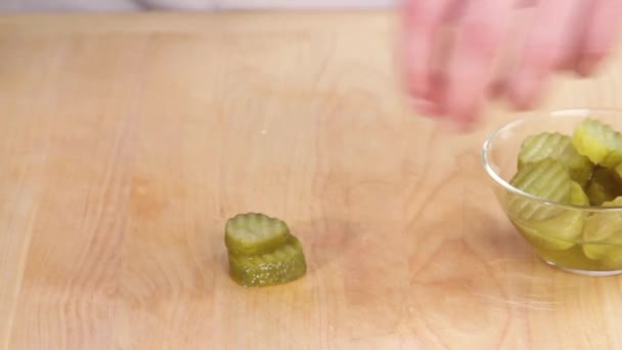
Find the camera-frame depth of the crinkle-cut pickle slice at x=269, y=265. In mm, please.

821 mm

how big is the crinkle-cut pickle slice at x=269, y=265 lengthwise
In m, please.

0.033 m

